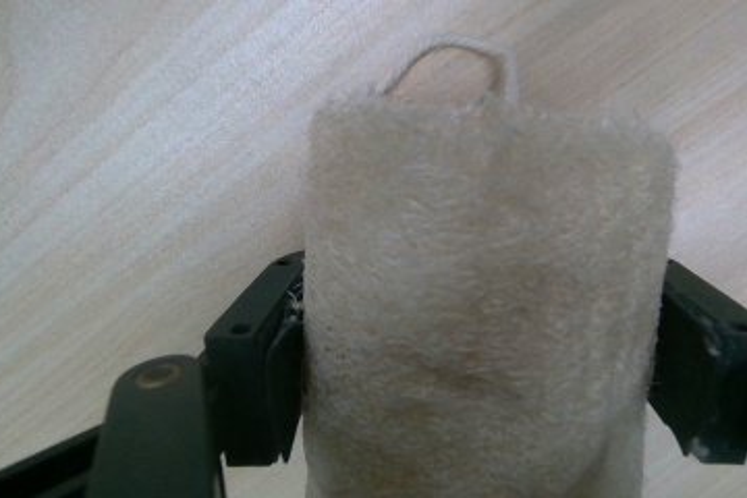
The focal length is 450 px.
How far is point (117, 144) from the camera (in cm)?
9.7
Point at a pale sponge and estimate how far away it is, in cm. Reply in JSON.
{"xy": [488, 214], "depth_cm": 6.2}
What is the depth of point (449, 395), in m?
0.067
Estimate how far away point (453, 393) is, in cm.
6.7
